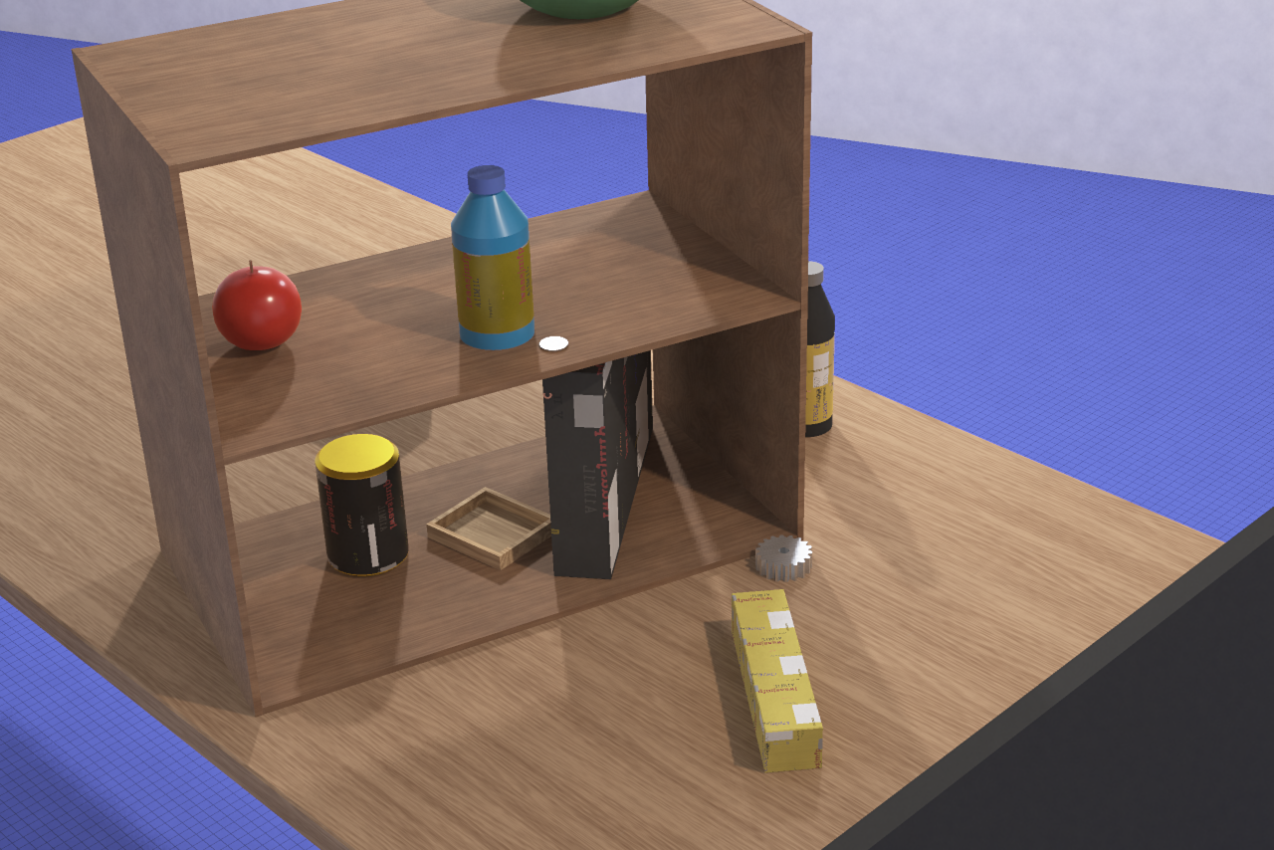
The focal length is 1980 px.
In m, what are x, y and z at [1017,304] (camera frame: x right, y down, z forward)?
(0.794, -0.252, 4.126)

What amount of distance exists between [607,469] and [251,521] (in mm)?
375

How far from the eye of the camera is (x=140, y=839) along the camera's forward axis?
2.78m

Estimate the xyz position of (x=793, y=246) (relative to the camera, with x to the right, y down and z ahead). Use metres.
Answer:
(0.133, -0.152, 1.679)

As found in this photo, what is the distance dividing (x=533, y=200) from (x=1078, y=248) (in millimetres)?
1259

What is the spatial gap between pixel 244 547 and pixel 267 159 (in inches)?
37.59

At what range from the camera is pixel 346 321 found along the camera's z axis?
5.530 feet

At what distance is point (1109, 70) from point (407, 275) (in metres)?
3.17

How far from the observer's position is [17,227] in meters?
2.48

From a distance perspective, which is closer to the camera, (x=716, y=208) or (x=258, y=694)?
(x=258, y=694)

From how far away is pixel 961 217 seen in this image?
4507 mm

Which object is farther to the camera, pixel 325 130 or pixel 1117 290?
pixel 1117 290

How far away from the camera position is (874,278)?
4.25m

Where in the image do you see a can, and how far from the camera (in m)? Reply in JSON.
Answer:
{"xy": [362, 505], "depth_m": 1.733}

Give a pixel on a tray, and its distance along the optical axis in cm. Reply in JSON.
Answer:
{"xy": [491, 528], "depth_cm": 183.3}

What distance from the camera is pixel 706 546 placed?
1.80m

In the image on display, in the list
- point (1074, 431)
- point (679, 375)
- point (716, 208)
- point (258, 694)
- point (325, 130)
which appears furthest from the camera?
point (1074, 431)

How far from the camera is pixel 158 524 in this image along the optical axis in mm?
1805

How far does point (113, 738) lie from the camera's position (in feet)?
9.76
